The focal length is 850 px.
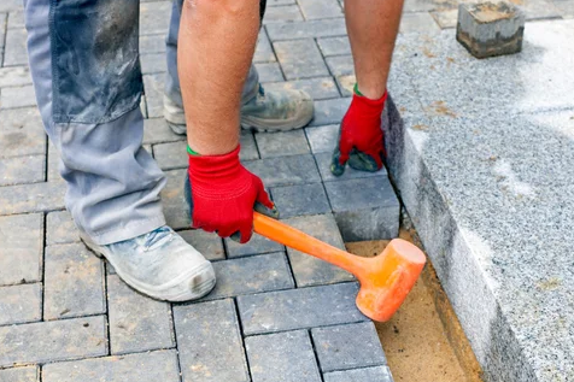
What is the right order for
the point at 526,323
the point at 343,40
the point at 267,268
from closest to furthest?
the point at 526,323
the point at 267,268
the point at 343,40

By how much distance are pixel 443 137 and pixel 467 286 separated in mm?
577

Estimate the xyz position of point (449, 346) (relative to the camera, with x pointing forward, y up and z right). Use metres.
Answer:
(2.50, -0.46, 0.47)

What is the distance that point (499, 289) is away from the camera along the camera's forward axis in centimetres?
215

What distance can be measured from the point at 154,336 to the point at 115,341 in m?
0.11

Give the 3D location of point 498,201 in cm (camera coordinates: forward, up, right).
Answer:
(245, -3, 61)

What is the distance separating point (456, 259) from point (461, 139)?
1.56ft

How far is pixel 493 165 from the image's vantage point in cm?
259

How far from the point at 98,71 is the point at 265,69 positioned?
1.32 m

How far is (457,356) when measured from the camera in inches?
96.8

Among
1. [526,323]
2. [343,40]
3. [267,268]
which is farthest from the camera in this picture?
[343,40]

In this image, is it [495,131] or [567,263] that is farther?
[495,131]

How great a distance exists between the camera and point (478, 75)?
3002 millimetres

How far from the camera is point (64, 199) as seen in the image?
8.97ft

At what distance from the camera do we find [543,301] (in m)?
2.13

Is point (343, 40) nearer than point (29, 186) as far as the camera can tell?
No

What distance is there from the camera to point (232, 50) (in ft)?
6.76

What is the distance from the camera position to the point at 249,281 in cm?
248

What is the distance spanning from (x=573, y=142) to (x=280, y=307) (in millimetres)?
1068

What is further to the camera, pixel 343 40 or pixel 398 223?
pixel 343 40

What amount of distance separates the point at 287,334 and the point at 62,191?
101cm

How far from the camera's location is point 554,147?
2642 millimetres

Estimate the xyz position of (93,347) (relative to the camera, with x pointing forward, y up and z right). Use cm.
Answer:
(228, -42, -52)
